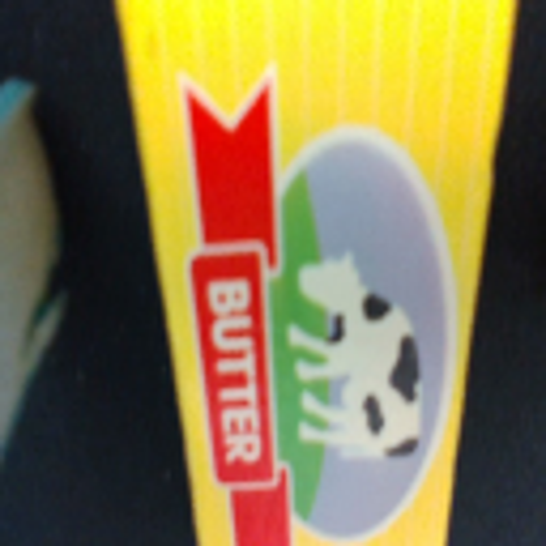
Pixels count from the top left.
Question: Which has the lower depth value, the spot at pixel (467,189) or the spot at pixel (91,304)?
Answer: the spot at pixel (467,189)

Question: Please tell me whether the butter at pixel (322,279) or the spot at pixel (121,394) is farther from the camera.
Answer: the spot at pixel (121,394)

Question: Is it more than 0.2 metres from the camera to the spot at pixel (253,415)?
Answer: no

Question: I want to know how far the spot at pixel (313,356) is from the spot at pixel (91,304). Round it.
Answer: approximately 0.04 metres

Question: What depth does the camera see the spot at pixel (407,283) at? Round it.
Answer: approximately 0.06 metres

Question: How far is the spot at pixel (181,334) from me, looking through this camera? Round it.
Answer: approximately 0.06 metres

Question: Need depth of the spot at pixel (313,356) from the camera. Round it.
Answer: approximately 0.06 metres

